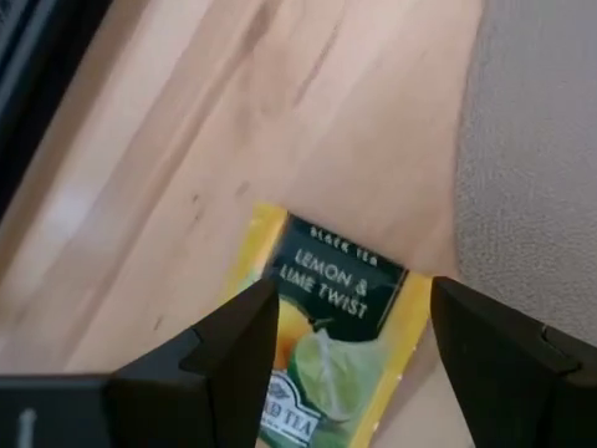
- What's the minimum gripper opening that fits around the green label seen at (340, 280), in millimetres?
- 27 mm
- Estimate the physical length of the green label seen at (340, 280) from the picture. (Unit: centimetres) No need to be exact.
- 4 cm
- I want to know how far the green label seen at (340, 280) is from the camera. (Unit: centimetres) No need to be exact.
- 12 cm
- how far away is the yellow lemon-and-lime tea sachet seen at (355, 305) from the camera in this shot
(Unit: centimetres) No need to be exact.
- 12 cm
